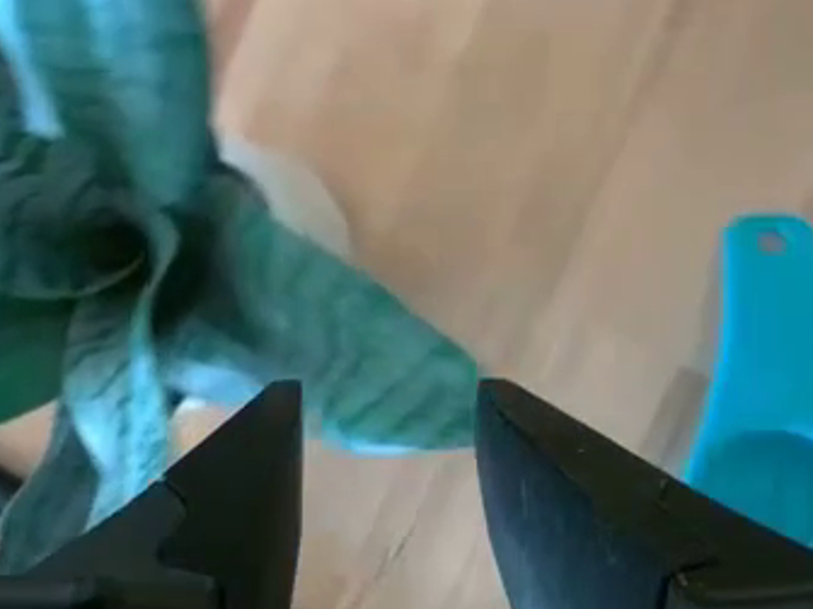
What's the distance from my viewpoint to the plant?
20.7 centimetres
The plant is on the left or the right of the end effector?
left
